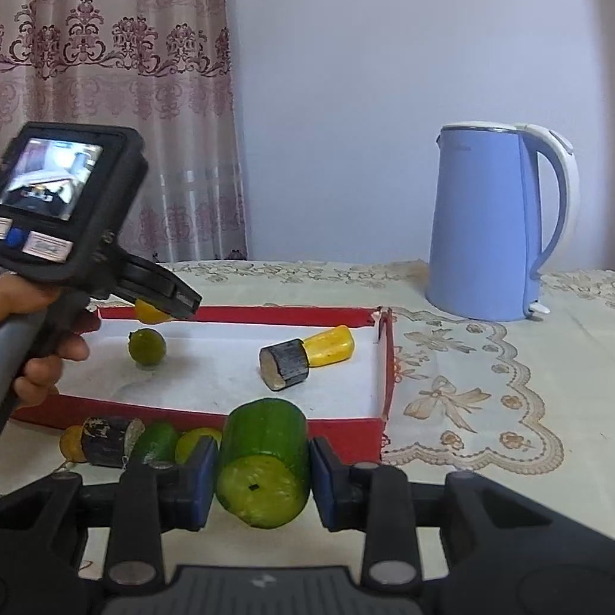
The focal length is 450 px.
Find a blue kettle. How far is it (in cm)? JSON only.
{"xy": [490, 221], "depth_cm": 44.6}
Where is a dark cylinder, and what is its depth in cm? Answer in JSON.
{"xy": [106, 441], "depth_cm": 26.5}
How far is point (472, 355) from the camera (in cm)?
39.6
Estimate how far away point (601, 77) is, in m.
0.66
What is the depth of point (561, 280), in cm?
59.8
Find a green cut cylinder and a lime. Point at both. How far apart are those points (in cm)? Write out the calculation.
Green cut cylinder: pixel (264, 466), depth: about 12.1 cm
Lime: pixel (146, 347), depth: about 40.2 cm
Gap in the image plane: about 11.0 cm
Depth gap = 40.2 - 12.1 = 28.1 cm
Total distance = sqrt(gap in the image plane^2 + depth gap^2) = sqrt(11.0^2 + 28.1^2) = 30.2 cm
